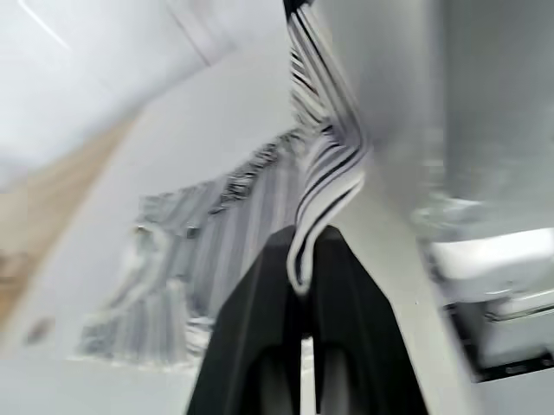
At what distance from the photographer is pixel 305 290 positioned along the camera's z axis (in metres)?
0.064

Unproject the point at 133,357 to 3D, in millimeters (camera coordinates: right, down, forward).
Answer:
(-149, 132, 254)

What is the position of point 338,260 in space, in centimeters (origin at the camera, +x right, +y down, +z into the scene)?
(1.3, 1.0, 6.5)

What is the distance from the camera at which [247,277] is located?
0.065 m

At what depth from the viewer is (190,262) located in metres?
0.279

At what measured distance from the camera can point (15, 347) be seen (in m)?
0.359

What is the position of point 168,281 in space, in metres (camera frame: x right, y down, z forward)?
(-0.126, 0.064, 0.278)

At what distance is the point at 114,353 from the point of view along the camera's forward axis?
268 mm

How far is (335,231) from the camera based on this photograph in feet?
0.235

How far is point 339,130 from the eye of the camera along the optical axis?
0.106 metres

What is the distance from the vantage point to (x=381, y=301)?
60 millimetres

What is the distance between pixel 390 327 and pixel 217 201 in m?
0.293

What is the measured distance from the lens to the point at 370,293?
61mm
